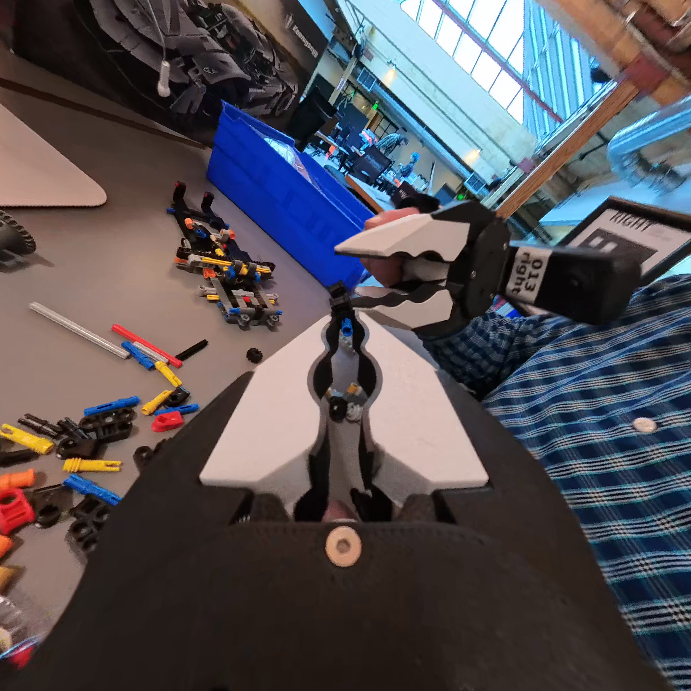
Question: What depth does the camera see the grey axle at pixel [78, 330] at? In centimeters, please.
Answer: 17.3cm

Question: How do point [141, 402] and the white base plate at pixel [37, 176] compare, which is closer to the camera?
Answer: point [141, 402]

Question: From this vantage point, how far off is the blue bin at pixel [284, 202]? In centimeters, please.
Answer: 41.4cm

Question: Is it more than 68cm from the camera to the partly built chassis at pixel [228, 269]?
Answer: no

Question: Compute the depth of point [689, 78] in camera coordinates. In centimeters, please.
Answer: 263.5cm

